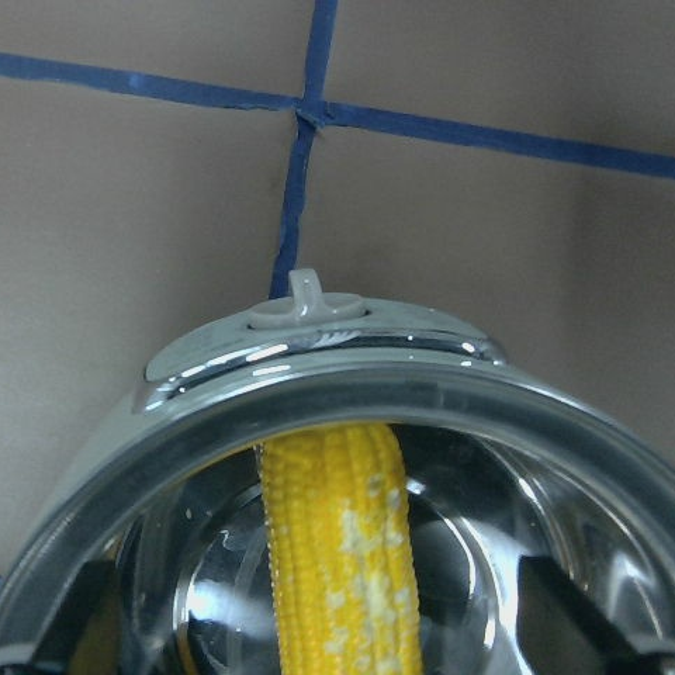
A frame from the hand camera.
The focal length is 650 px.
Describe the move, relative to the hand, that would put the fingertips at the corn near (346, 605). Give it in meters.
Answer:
0.016 meters to the right, 0.037 meters down, 0.053 meters forward
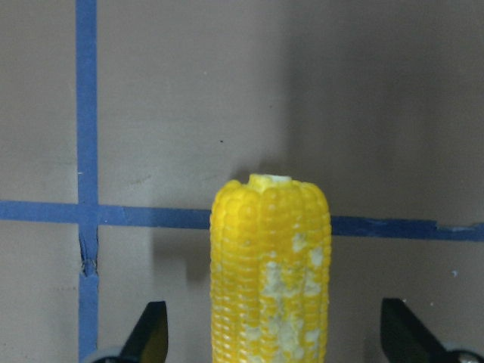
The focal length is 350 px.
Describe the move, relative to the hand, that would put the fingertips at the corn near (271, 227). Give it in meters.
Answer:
0.002 meters to the left, 0.044 meters up, 0.026 meters back
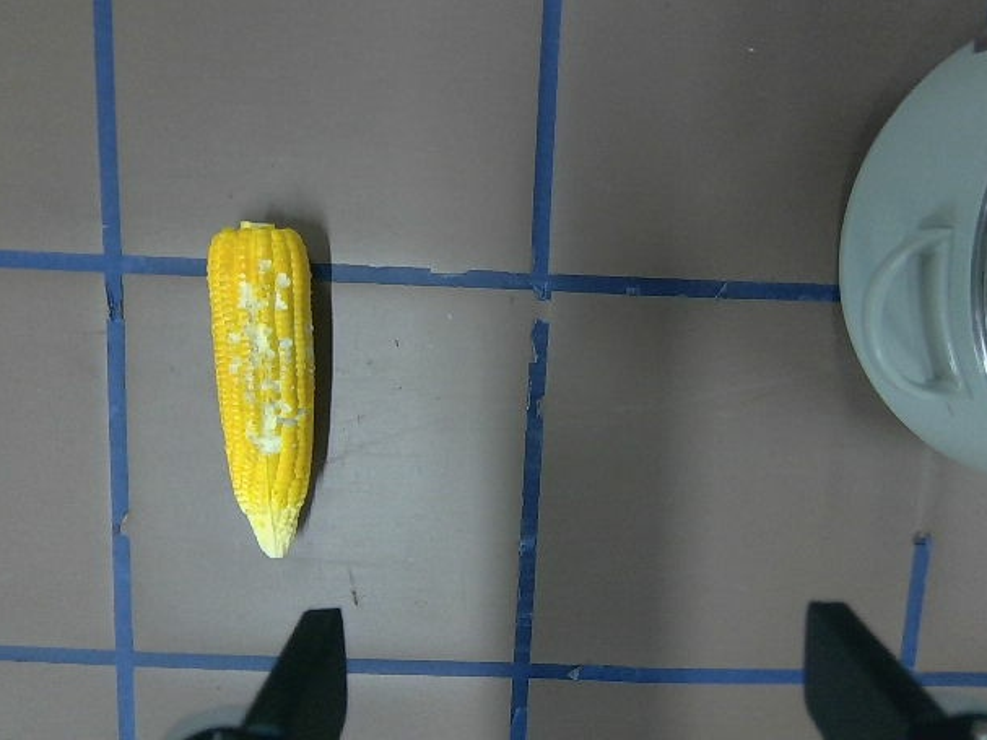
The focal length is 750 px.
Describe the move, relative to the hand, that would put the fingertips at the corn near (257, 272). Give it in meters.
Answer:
0.140 meters to the left, 0.072 meters up, 0.224 meters forward
